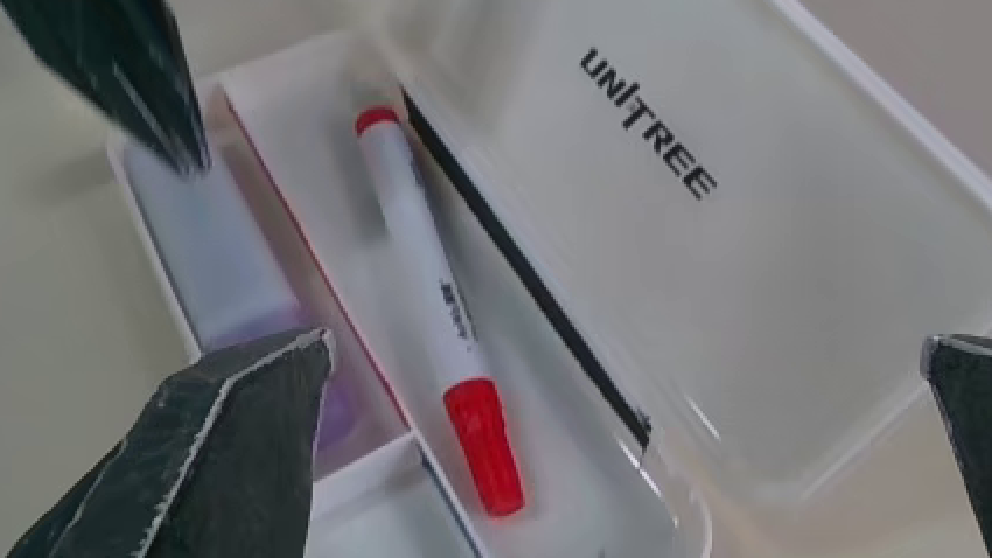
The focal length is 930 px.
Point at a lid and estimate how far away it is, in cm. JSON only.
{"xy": [741, 213], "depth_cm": 20.9}
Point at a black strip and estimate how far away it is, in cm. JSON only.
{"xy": [631, 416], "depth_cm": 22.3}
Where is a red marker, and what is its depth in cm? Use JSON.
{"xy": [470, 393], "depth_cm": 22.2}
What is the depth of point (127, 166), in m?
0.265
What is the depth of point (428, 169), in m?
0.270
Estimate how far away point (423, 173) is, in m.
0.268
